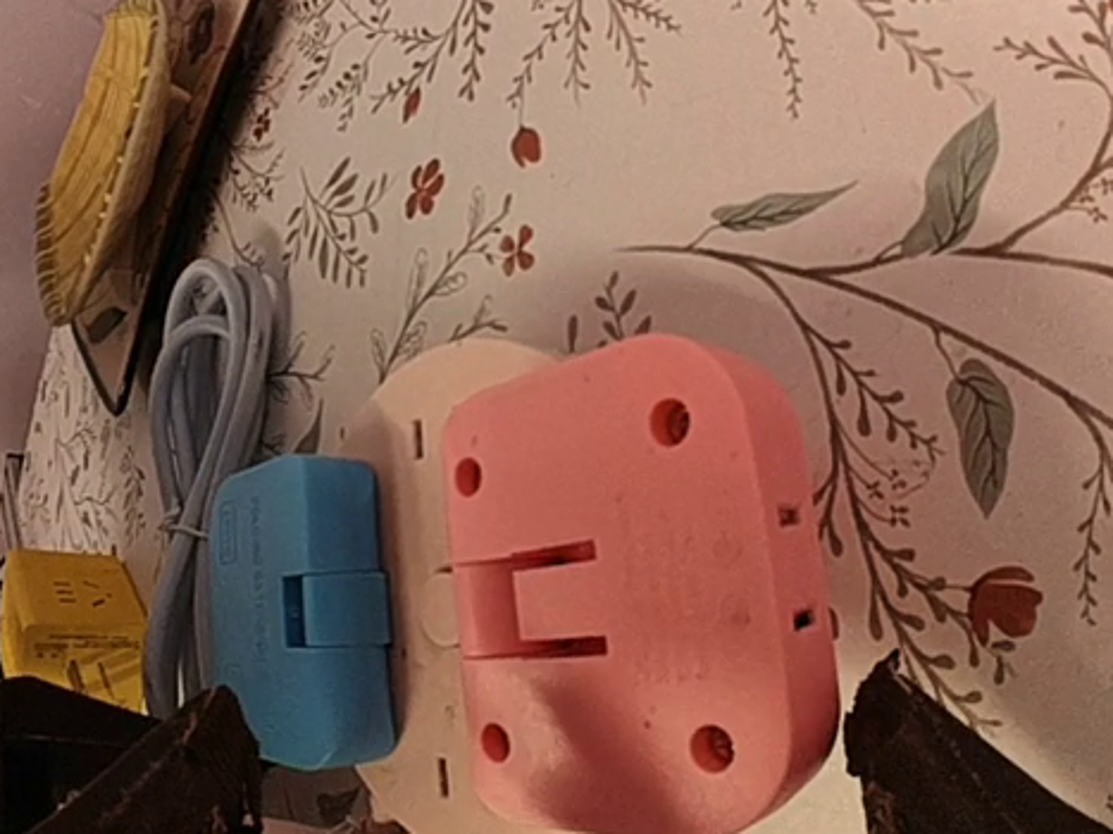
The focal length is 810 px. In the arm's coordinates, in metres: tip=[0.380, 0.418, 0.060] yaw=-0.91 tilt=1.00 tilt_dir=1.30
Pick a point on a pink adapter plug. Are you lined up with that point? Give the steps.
Pink adapter plug: pixel (647, 587)
Going straight down, the gripper lands at: (591, 725)
Error right in the image ≈ 0.010 m
Error up in the image ≈ 0.019 m
Image right, in the arm's axes = (cos(yaw), sin(yaw)) = (cos(-0.91), sin(-0.91)) = (0.614, -0.790)
Image up, in the arm's axes = (-sin(yaw), cos(yaw)) = (0.790, 0.614)
Move = error right × image right + error up × image up = 0.010 × (0.614, -0.790) + 0.019 × (0.790, 0.614) = (0.021, 0.004) m
Target = tip + move = (0.380, 0.418) + (0.021, 0.004) = (0.401, 0.422) m
Length of the move = √(0.021² + 0.004²) = 0.021 m
Lined up (within 0.02 m)? 0.021 ≥ 0.02, so no
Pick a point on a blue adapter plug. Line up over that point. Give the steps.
Blue adapter plug: pixel (303, 599)
Going straight down, the gripper lands at: (591, 725)
Error right in the image ≈ -0.072 m
Error up in the image ≈ 0.015 m
Image right, in the arm's axes = (cos(yaw), sin(yaw)) = (cos(-0.91), sin(-0.91)) = (0.614, -0.790)
Image up, in the arm's axes = (-sin(yaw), cos(yaw)) = (0.790, 0.614)
Move = error right × image right + error up × image up = -0.072 × (0.614, -0.790) + 0.015 × (0.790, 0.614) = (-0.032, 0.066) m
Target = tip + move = (0.380, 0.418) + (-0.032, 0.066) = (0.348, 0.484) m
Length of the move = √((-0.032)² + 0.066²) = 0.073 m
Already lined up (within 0.02 m)? 0.073 ≥ 0.02, so no
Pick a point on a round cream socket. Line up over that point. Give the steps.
Round cream socket: pixel (399, 444)
Going straight down, the gripper lands at: (591, 725)
Error right in the image ≈ -0.059 m
Error up in the image ≈ 0.047 m
Image right, in the arm's axes = (cos(yaw), sin(yaw)) = (cos(-0.91), sin(-0.91)) = (0.614, -0.790)
Image up, in the arm's axes = (-sin(yaw), cos(yaw)) = (0.790, 0.614)
Move = error right × image right + error up × image up = -0.059 × (0.614, -0.790) + 0.047 × (0.790, 0.614) = (0.001, 0.075) m
Target = tip + move = (0.380, 0.418) + (0.001, 0.075) = (0.381, 0.493) m
Length of the move = √(0.001² + 0.075²) = 0.075 m
Already lined up (within 0.02 m)? 0.075 ≥ 0.02, so no
